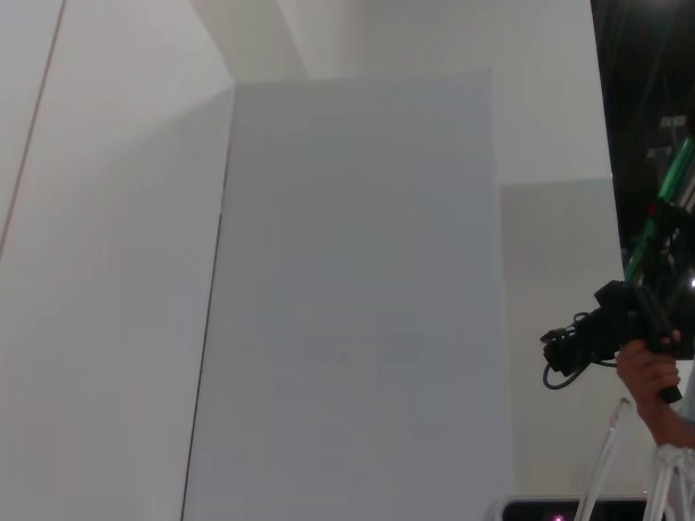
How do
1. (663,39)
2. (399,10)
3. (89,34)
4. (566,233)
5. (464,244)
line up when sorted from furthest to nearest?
(663,39), (399,10), (566,233), (464,244), (89,34)

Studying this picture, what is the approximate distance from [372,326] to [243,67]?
636 millimetres

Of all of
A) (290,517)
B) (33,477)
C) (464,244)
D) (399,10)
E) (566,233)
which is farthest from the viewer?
(399,10)

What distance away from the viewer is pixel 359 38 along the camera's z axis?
7.749 feet

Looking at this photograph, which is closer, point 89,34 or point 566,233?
point 89,34

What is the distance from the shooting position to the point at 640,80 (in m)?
3.88

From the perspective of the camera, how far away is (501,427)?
0.85 metres

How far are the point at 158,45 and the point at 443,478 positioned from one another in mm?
609

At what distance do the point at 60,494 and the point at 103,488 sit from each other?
0.234 feet

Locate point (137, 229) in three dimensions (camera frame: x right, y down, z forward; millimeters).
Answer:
(-227, -33, 748)

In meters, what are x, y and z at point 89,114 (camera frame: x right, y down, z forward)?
(-0.247, -0.140, 0.662)

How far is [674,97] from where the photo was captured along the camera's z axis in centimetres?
397.7

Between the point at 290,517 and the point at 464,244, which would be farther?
the point at 464,244

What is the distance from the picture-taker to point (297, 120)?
3.408 ft

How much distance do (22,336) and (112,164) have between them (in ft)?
0.71

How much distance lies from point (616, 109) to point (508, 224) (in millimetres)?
2409

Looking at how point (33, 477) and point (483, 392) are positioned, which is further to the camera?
point (483, 392)

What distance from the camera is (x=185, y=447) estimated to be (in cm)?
84.5

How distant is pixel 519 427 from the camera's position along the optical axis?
72.29 inches

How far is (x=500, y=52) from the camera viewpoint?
229.4 centimetres

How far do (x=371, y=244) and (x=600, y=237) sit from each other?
125.8 cm

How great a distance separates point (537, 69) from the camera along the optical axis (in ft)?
7.40

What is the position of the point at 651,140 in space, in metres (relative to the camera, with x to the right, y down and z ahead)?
(1.822, -0.722, 4.214)
